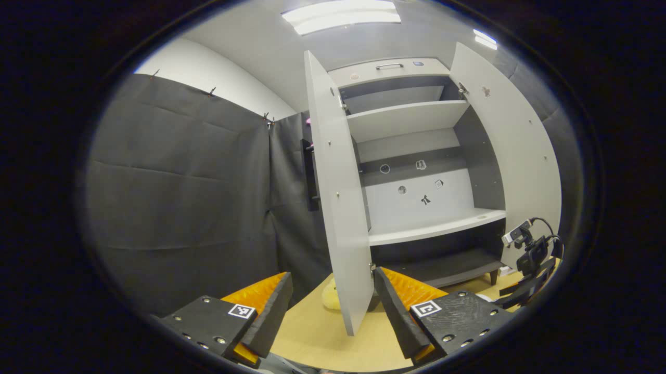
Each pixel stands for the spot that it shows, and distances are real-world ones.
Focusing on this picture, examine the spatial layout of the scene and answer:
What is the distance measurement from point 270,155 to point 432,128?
0.996 metres

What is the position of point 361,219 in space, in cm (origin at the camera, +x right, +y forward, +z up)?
(7.5, 42.6, -9.1)

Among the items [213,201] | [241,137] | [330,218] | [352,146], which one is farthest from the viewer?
[241,137]

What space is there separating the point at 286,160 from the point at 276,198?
0.914 feet

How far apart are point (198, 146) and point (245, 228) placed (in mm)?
660

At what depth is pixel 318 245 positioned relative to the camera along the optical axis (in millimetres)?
889

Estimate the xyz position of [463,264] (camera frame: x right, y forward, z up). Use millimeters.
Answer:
(492, 419, -322)

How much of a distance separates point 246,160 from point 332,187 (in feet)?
3.404

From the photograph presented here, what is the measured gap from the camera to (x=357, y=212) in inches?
15.47

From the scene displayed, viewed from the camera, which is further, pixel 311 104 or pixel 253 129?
pixel 253 129

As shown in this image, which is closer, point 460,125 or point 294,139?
point 460,125

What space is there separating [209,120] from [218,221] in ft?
2.521

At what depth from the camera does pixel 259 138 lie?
116.4 centimetres

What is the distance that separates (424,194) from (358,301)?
0.585m

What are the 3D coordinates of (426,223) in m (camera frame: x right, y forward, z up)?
(0.409, 0.634, -0.170)

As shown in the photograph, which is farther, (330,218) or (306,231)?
(306,231)

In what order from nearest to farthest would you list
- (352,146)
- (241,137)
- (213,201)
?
(352,146)
(213,201)
(241,137)

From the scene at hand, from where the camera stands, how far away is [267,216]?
1.008m

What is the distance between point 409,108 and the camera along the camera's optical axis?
48.7cm

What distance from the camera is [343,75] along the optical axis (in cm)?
56.4

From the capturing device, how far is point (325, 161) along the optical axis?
0.850ft

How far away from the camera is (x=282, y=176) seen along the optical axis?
3.318 ft

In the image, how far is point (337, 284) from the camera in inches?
8.95
